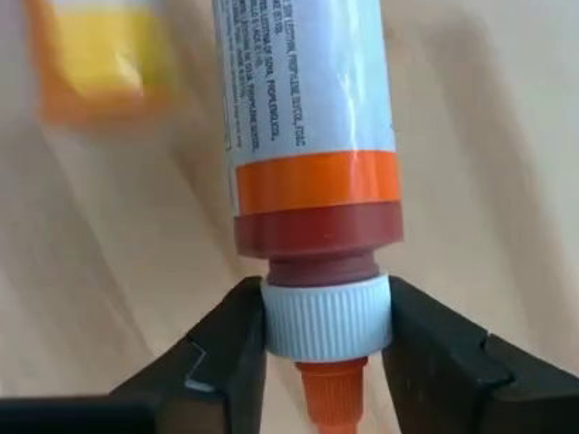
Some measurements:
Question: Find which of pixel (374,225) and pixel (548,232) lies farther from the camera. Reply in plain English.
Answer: Of pixel (374,225) and pixel (548,232), the more remote from the camera is pixel (548,232).

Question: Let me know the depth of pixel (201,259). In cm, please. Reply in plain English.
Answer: Looking through the camera, pixel (201,259) is about 14.1 cm away.

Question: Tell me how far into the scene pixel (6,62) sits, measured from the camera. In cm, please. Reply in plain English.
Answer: Measured from the camera, pixel (6,62) is 13.0 cm away.

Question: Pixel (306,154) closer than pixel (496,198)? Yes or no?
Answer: yes

